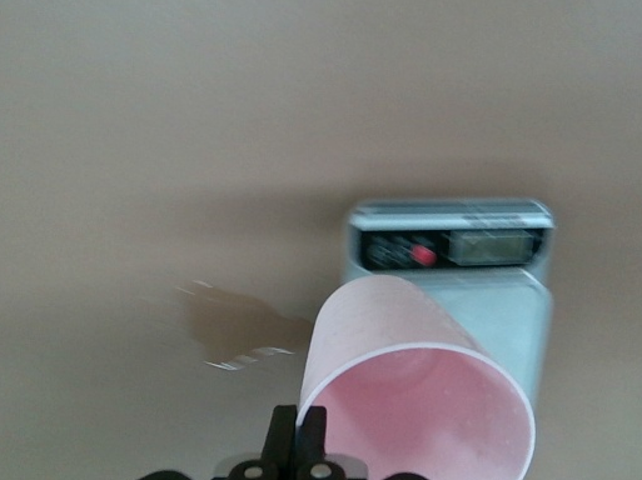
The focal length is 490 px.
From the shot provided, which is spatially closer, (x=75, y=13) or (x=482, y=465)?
(x=482, y=465)

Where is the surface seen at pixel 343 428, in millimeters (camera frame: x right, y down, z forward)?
(9, 79, 200)

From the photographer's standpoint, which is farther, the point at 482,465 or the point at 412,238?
the point at 412,238

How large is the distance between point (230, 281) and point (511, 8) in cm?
26.2

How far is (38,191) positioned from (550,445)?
0.47 metres

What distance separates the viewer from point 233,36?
0.982 ft

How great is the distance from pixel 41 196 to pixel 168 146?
0.09 meters

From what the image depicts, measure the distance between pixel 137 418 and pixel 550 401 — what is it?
0.35 m

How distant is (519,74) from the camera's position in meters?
0.33

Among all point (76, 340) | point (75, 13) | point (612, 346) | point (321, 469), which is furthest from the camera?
point (612, 346)

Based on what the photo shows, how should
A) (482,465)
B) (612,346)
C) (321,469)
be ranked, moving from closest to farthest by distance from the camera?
(321,469)
(482,465)
(612,346)

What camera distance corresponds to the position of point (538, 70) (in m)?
0.33

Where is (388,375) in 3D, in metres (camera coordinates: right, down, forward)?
(0.033, 0.066, 0.232)

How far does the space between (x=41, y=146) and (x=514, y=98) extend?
311 mm

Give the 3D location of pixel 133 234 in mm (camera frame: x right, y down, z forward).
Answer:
(-127, -4, 330)

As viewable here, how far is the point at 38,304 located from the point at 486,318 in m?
0.32

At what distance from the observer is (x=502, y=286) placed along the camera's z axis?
34.5 centimetres

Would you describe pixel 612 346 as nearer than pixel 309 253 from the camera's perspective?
No

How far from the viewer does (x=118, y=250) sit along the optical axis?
33.2 centimetres

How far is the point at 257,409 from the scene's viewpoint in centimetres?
38.6

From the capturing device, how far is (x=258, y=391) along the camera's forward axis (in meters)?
0.38

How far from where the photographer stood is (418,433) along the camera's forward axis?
0.663 feet

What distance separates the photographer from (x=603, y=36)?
0.33m
